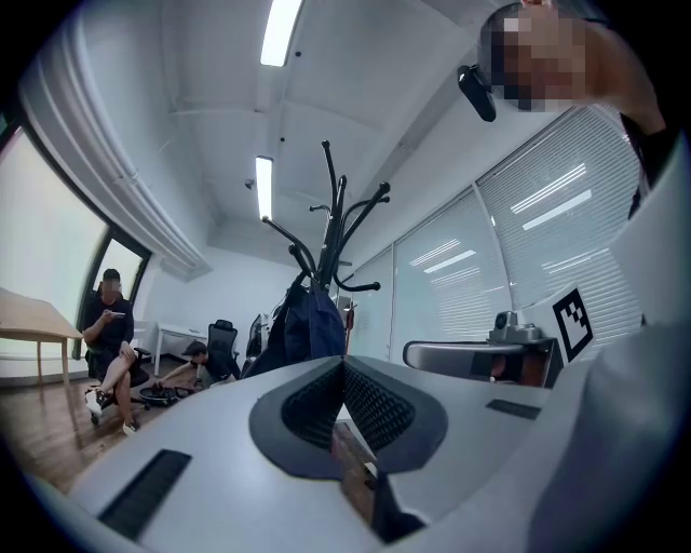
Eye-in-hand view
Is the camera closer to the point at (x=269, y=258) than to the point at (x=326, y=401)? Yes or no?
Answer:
no
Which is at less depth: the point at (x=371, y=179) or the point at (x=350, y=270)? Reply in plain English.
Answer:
The point at (x=371, y=179) is the nearer one.
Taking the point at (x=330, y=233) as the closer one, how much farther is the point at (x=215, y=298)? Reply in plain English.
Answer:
2.33 m farther.
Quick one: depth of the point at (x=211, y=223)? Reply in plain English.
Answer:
Maybe 2.82 m.
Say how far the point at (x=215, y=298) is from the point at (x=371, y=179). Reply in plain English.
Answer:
I'd say 3.58 m.
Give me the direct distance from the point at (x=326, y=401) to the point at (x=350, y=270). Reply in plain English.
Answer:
~3.22 m
